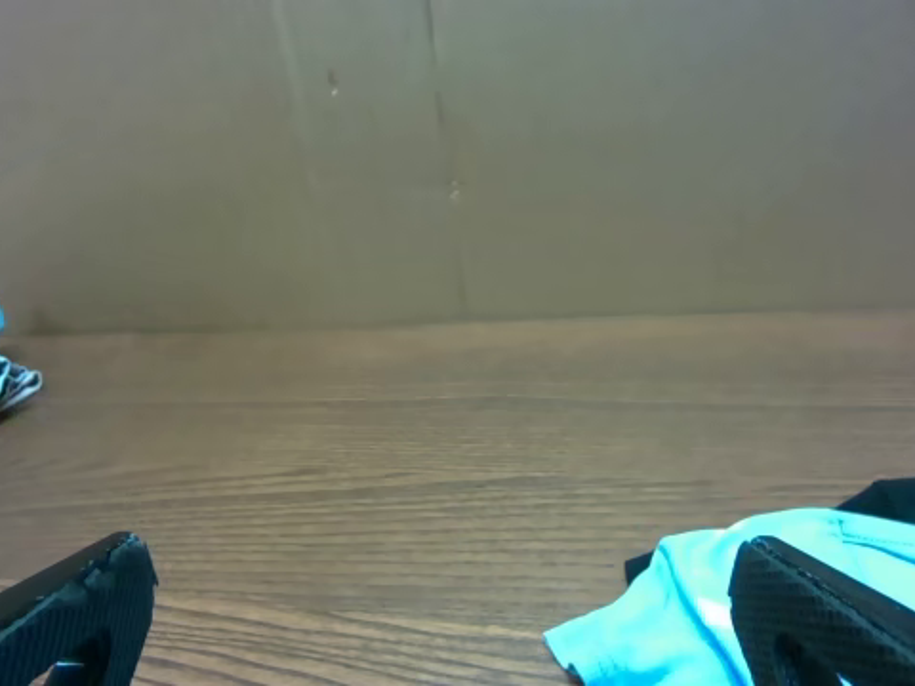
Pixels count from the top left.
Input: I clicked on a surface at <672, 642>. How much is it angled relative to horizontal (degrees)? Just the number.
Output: 14
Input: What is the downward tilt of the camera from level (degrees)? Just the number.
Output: 25
